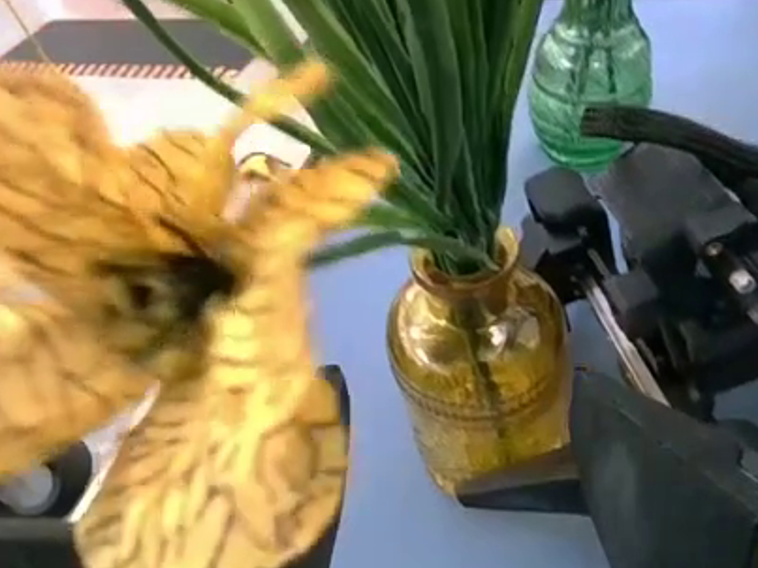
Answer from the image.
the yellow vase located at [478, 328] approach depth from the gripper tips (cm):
8
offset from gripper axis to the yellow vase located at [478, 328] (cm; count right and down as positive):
[1, 2]
